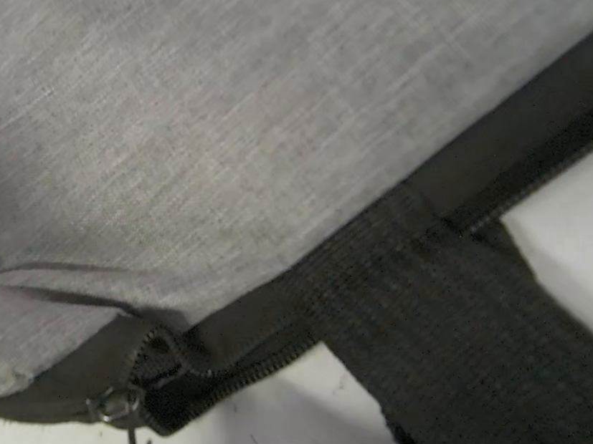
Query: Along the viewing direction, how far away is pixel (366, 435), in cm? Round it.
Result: 12 cm
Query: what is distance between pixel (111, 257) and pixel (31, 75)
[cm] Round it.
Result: 6 cm
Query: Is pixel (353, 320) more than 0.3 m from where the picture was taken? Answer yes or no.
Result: no
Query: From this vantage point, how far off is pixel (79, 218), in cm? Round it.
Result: 12 cm
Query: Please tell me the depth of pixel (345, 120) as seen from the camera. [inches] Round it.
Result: 4 in
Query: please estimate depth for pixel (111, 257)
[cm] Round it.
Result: 12 cm
